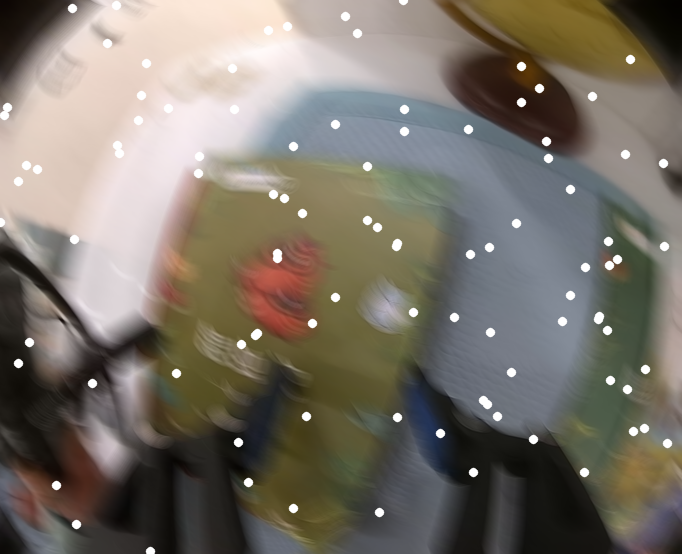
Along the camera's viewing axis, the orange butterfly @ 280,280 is 12 cm out.
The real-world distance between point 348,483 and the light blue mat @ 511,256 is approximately 14 cm.
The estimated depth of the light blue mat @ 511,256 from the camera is 12 cm.
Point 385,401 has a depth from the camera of 10 cm.
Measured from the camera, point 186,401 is 13 cm away.
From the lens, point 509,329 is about 11 cm away.
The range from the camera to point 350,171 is 12 cm.
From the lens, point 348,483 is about 10 cm away.
